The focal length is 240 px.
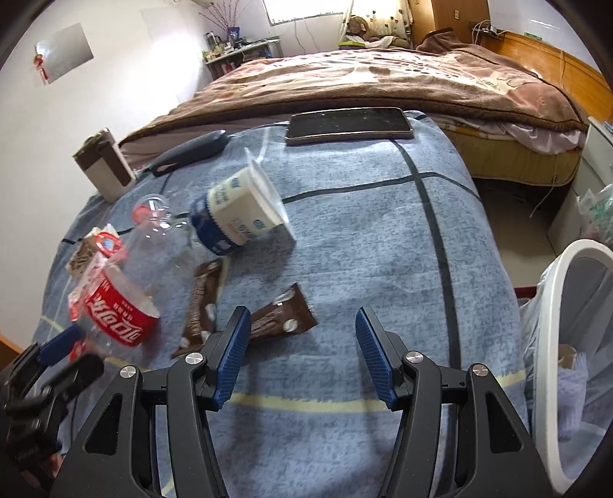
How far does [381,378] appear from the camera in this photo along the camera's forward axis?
74 millimetres

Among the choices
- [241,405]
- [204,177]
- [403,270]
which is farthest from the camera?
[204,177]

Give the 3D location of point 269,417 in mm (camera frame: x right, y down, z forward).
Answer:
(-17, 88, 105)

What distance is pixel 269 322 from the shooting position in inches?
4.85

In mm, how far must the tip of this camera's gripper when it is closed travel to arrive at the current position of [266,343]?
26

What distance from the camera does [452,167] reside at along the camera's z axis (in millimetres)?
183

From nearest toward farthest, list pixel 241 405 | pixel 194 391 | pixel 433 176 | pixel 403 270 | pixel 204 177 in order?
pixel 194 391 < pixel 241 405 < pixel 403 270 < pixel 433 176 < pixel 204 177

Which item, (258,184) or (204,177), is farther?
(204,177)

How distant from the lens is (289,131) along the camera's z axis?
0.903 ft

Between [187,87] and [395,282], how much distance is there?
2.346m

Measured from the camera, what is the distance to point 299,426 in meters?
0.099

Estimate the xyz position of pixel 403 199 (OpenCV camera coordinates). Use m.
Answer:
(0.079, -0.043, 0.167)

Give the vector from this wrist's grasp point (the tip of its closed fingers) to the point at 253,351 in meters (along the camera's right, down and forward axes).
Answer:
(-0.029, 0.021, 0.001)

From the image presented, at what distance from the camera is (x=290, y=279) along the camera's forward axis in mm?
154

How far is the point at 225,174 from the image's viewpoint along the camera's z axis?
25.8 centimetres

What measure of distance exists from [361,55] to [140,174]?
1.448 m

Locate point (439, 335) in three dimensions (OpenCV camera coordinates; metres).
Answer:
(0.077, 0.045, 0.109)

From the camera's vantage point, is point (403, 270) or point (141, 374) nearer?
point (141, 374)

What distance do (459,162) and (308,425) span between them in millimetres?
264

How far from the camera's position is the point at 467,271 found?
0.398ft

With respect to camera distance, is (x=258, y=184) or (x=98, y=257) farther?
(x=98, y=257)

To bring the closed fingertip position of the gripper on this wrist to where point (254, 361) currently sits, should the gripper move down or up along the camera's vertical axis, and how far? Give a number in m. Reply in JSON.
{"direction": "down", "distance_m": 0.026}

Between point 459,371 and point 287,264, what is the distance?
0.123 meters

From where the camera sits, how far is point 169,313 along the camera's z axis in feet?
0.531

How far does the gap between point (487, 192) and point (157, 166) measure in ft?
3.679

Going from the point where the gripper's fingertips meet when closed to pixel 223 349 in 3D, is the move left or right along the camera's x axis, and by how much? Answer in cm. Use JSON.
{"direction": "left", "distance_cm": 3.0}

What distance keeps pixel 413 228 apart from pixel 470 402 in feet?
0.401
